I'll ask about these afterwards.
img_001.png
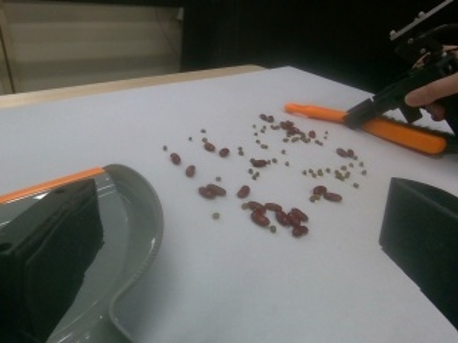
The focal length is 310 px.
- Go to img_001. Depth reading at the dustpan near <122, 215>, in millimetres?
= 221
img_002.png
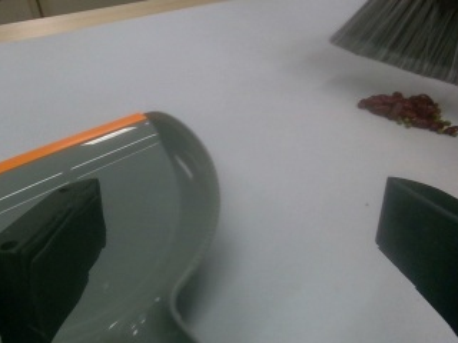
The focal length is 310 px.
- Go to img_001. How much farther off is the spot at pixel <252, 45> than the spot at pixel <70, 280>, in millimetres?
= 1186
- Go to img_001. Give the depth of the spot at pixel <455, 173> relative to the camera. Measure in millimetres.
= 374
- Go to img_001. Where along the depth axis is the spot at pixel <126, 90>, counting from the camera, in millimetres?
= 440
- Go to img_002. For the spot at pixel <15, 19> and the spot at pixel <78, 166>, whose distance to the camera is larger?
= spot at pixel <15, 19>
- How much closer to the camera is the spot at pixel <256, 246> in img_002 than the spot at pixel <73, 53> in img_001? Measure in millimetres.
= 1198
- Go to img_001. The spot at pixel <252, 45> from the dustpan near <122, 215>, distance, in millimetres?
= 1184
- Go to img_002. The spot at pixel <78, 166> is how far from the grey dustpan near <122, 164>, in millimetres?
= 28
